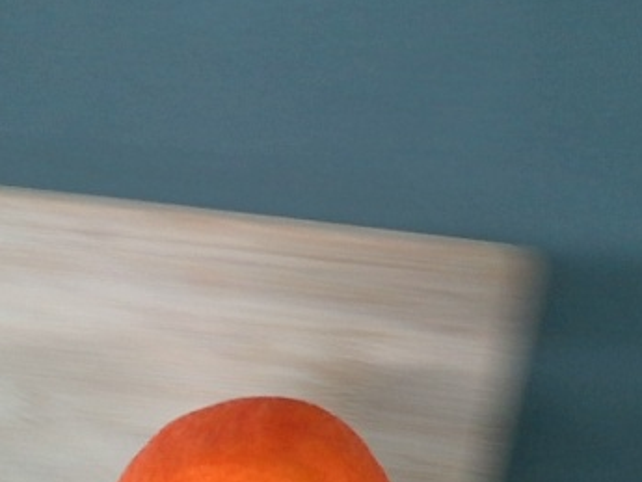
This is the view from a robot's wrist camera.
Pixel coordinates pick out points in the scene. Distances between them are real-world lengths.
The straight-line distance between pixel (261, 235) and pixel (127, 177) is 5.6 cm.
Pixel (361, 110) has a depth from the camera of 26.2 cm.
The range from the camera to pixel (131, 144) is 26.7 cm.
